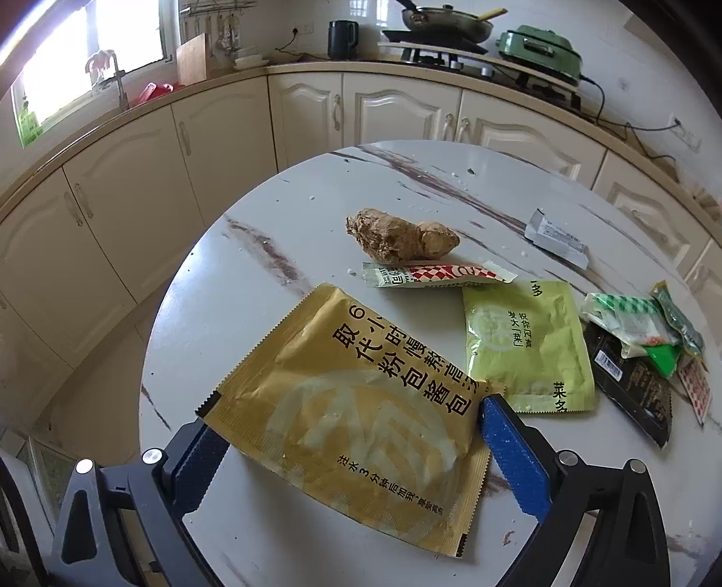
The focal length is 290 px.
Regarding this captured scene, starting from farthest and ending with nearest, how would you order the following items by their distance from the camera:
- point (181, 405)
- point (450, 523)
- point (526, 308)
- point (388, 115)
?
point (388, 115)
point (526, 308)
point (181, 405)
point (450, 523)

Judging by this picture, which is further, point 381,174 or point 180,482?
point 381,174

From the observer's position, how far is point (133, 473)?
0.182 feet

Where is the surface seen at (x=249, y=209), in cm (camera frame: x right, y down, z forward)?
(-10.0, -7.7, 25.5)

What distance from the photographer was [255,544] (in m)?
0.089

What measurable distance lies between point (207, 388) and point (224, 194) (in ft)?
3.806

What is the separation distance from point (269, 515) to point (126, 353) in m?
1.183

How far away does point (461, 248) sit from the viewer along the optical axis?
0.730 ft

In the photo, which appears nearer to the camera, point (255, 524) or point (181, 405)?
point (255, 524)

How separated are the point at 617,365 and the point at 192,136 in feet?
3.882

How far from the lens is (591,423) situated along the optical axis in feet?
0.408

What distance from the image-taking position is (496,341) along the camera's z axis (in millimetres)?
152

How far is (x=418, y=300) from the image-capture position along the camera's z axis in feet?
0.603

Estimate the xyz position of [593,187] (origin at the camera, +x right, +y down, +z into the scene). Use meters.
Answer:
(0.587, -0.282, 0.565)

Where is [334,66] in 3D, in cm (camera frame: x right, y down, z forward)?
(-8.3, -73.2, 77.1)

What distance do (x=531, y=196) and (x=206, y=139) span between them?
1053 millimetres

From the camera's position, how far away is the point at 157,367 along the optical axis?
0.472 ft

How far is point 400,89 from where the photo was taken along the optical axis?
725mm

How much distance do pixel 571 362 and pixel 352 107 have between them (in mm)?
974

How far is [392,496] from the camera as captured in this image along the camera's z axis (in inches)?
3.31

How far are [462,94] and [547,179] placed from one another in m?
0.458

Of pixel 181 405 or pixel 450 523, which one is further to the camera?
pixel 181 405

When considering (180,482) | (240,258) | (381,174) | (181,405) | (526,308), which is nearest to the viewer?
(180,482)
